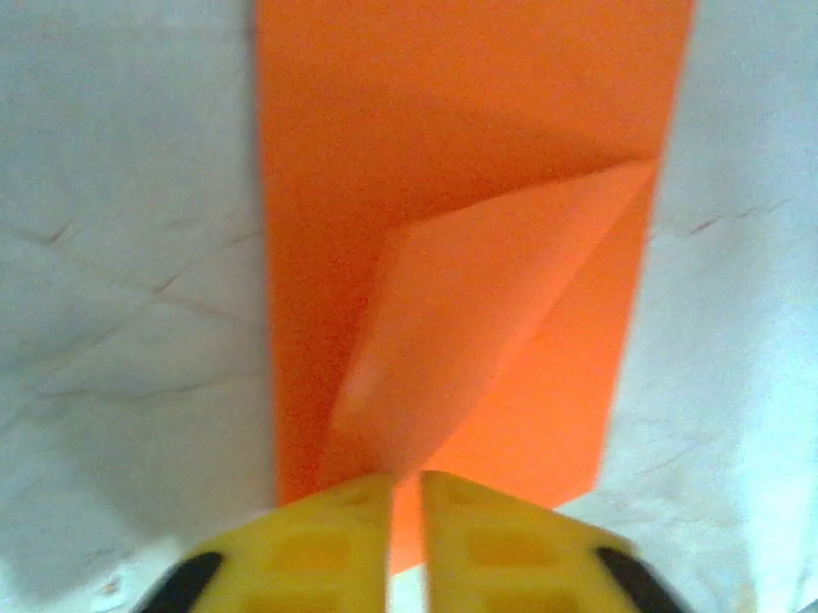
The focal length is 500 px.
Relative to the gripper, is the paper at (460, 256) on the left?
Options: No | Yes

No

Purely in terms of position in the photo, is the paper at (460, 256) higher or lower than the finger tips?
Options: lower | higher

higher

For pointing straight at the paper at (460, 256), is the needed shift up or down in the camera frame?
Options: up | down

up

